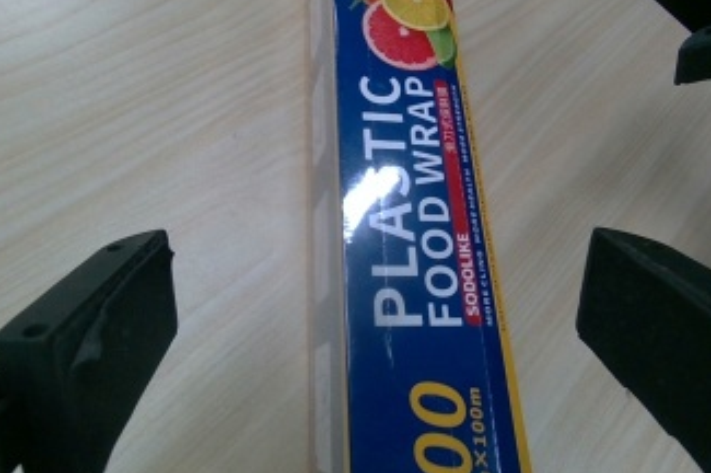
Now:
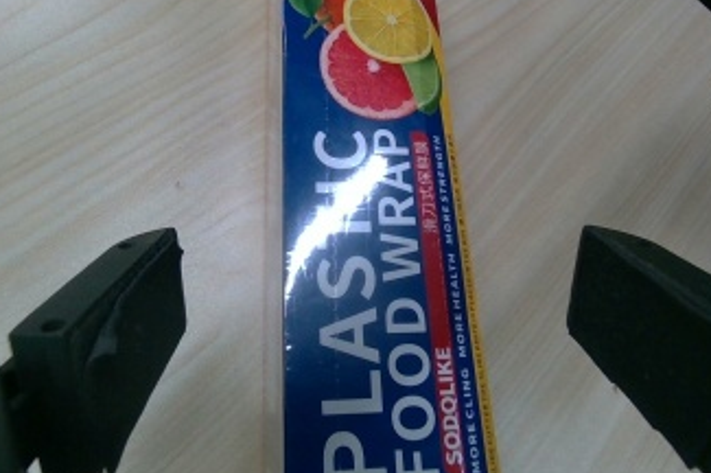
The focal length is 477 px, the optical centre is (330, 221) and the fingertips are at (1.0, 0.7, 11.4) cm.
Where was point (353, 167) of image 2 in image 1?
[390, 103]
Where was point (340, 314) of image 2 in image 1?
[384, 205]
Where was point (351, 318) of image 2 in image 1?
[392, 209]
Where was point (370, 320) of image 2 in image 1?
[407, 211]
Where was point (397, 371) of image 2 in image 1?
[428, 247]
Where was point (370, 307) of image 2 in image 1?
[406, 202]
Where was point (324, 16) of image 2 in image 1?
out of view
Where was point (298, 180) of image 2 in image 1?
[349, 111]
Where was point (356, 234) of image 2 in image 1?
[394, 150]
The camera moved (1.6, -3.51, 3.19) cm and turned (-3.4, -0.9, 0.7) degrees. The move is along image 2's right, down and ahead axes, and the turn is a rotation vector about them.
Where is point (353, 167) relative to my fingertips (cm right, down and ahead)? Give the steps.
In image 1: (390, 103)
Lens distortion: small
With the camera's turn undone = (390, 103) rotated by (3.4, 0.9, -0.7) degrees = (397, 71)
Parallax in y = 71 − 167 = -96 px
Pixels from centre = 71 − 221 = -150 px
Depth = (focal length × move down − pixels from centre × move ahead) ÷ parallax = (477 × (-3.51) − (-150) × 3.19) ÷ (-96) = (-1674.27 − (-478.5)) ÷ (-96) = -1195.77 ÷ (-96) = 12.5 cm
Right of the camera = (x − centre x) × depth ÷ focal length = (353 − 330) × 12.5 ÷ 477 = 0.6 cm
Down from the camera = (y − centre y) × depth ÷ focal length = (167 − 221) × 12.5 ÷ 477 = -1.4 cm
From the fingertips = (right, down, depth) − fingertips = (0.6, -1.4, 12.5) − (1.0, 0.7, 11.4) = (-0.4, -2.1, 1.1) cm
Is that point where the fingertips would close? no
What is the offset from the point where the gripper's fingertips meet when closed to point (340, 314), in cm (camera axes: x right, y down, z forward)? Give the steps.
In image 1: (384, 205)
Lens distortion: small
With the camera's turn undone = (384, 205) rotated by (3.4, 0.9, -0.7) degrees = (391, 176)
Parallax in y = 176 − 314 = -138 px
Pixels from centre = 176 − 221 = -45 px
Depth = (focal length × move down − pixels from centre × move ahead) ÷ parallax = (477 × (-3.51) − (-45) × 3.19) ÷ (-138) = (-1674.27 − (-143.55)) ÷ (-138) = -1530.72 ÷ (-138) = 11.1 cm
Right of the camera = (x − centre x) × depth ÷ focal length = (340 − 330) × 11.1 ÷ 477 = 0.2 cm
Down from the camera = (y − centre y) × depth ÷ focal length = (314 − 221) × 11.1 ÷ 477 = 2.2 cm
From the fingertips = (right, down, depth) − fingertips = (0.2, 2.2, 11.1) − (1.0, 0.7, 11.4) = (-0.8, 1.5, -0.3) cm
Is that point where the fingertips would close? maybe
